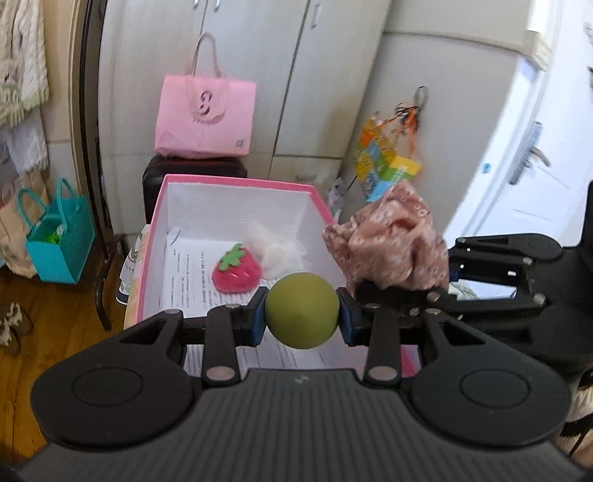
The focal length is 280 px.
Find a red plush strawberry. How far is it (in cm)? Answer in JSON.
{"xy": [237, 273], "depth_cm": 31.9}
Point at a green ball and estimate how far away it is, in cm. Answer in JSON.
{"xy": [301, 303], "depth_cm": 11.5}
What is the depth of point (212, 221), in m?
0.372
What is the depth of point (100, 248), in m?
0.978
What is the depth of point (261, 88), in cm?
90.7
